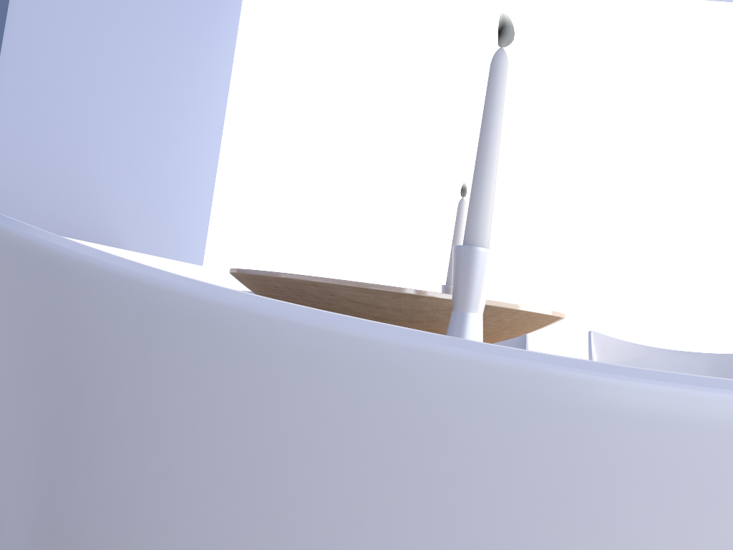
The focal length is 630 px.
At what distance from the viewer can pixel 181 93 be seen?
3.07 meters

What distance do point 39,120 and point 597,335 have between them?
1826mm

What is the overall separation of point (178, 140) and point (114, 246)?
0.73m

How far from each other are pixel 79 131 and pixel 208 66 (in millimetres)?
1236

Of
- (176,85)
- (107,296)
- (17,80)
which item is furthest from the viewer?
(176,85)

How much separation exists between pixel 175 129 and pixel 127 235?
640 millimetres

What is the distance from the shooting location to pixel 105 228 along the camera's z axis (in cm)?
254

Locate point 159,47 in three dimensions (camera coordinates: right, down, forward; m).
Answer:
(-0.91, -1.00, 2.79)

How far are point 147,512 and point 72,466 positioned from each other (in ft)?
0.11

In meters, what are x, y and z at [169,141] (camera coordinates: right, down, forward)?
(-0.93, -0.63, 3.00)

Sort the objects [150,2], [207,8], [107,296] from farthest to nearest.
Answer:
[207,8]
[150,2]
[107,296]

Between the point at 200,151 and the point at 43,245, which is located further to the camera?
the point at 200,151

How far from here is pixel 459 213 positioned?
133 centimetres

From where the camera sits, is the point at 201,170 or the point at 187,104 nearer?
the point at 187,104

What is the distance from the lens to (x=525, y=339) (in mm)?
1627

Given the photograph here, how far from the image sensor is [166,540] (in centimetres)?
18

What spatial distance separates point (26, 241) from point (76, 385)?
0.05 meters

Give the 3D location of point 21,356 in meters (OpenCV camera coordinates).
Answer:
(-0.12, 0.03, 0.21)

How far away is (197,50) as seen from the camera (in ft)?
10.4

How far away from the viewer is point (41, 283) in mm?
202

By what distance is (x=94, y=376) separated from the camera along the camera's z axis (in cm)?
19

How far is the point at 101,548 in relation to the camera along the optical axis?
0.64ft

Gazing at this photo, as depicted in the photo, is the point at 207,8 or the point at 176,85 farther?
the point at 207,8
